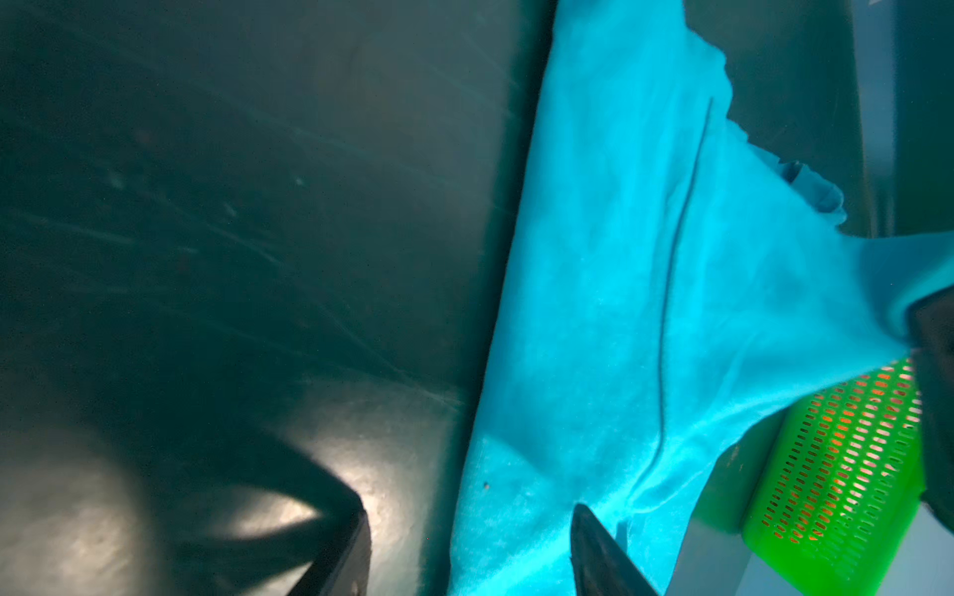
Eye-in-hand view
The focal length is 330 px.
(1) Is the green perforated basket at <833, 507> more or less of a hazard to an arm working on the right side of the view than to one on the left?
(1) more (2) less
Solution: (1)
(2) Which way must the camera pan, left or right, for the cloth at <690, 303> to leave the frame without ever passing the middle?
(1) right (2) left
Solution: (2)
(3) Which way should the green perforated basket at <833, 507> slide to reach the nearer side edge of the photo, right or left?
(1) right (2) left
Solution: (1)
